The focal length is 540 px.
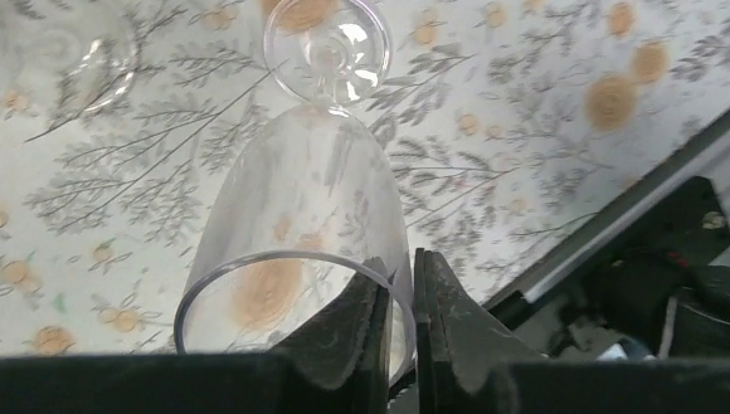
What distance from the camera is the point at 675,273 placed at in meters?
0.327

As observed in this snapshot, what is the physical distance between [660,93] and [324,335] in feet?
1.197

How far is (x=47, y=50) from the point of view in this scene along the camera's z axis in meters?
0.282

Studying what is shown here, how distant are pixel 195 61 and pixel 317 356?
0.254m

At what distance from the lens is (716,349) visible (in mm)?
262

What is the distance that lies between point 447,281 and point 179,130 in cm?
23.1

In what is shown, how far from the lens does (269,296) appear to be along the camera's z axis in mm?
333

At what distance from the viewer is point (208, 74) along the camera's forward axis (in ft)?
0.986

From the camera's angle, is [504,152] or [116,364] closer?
[116,364]

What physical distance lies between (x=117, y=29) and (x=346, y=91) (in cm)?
12.2

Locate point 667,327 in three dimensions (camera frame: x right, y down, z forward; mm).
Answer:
(173, 69, 293)

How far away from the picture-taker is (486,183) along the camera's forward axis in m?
0.352

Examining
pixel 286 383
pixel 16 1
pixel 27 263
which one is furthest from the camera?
pixel 27 263

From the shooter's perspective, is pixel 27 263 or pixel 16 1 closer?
pixel 16 1

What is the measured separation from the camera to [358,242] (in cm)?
13.2

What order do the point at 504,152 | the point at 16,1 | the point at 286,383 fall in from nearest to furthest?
the point at 286,383 < the point at 16,1 < the point at 504,152

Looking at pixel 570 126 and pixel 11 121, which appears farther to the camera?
pixel 570 126

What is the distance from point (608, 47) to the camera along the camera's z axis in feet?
1.136

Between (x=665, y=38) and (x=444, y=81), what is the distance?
0.166 metres

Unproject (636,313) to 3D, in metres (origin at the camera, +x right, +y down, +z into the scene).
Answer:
(0.176, 0.069, 0.335)

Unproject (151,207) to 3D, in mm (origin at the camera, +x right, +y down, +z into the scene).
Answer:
(-117, 0, 311)

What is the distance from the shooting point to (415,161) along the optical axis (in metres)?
0.337

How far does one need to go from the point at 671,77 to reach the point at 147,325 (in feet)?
1.248
